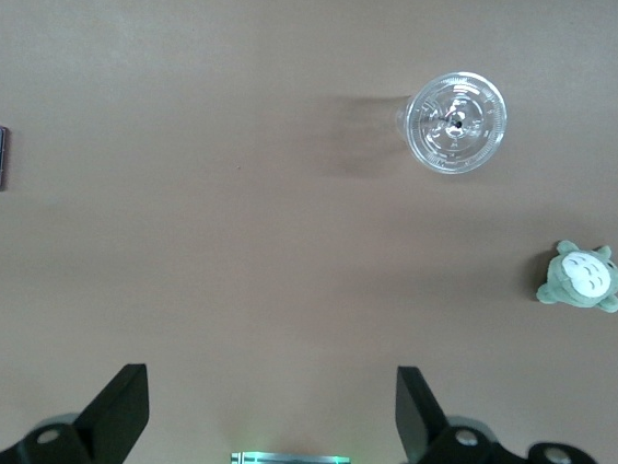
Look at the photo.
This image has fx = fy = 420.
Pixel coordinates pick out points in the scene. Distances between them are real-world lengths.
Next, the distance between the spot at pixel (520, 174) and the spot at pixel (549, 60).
Approx. 5.8 in

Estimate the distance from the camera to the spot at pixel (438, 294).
Approx. 24.4 in

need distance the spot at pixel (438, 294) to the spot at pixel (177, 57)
Approx. 18.9 in

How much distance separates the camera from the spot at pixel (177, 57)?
Approx. 20.6 in

